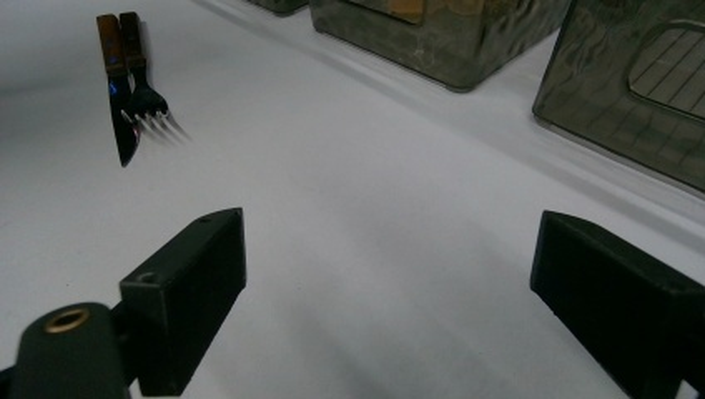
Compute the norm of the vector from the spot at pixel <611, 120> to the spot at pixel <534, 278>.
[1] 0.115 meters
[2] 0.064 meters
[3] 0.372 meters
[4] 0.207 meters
[1] 0.115 meters
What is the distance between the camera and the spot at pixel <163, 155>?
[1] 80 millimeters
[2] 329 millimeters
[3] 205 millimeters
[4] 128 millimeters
[3] 205 millimeters
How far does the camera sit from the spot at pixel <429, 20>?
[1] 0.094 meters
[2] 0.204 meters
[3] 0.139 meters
[2] 0.204 meters
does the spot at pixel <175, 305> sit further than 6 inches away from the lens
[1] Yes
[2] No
[2] No
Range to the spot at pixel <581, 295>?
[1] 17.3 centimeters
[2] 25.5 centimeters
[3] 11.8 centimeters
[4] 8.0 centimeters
[4] 8.0 centimeters
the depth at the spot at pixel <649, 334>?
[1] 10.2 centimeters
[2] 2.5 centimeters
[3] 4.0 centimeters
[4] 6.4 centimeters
[4] 6.4 centimeters
